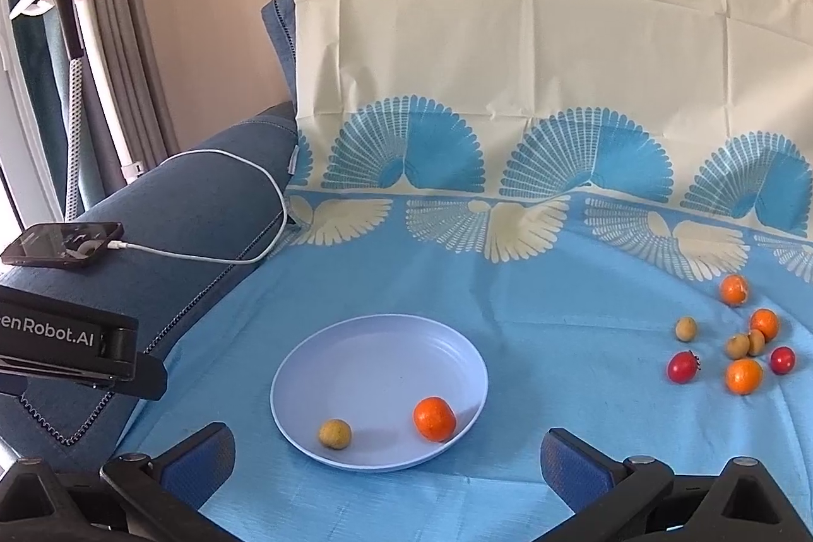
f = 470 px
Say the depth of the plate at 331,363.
approximately 18.1 inches
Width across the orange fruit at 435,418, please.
approximately 1.3 inches
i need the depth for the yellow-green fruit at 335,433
approximately 14.7 inches
